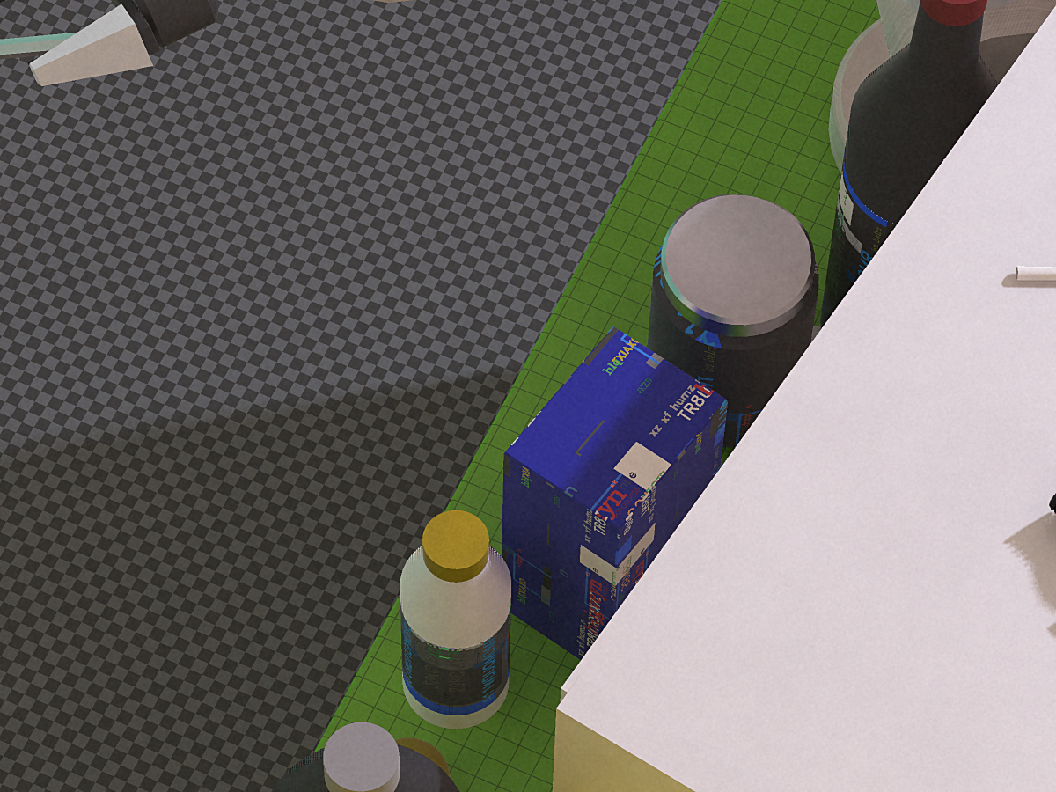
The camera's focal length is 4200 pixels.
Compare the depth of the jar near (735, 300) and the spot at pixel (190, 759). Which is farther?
spot at pixel (190, 759)
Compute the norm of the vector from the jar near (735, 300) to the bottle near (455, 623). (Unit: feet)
0.7
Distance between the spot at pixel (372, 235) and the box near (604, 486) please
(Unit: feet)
3.6
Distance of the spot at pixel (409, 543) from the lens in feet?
9.3
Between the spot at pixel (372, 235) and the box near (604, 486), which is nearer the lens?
box near (604, 486)
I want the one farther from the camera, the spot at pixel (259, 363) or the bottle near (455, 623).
spot at pixel (259, 363)
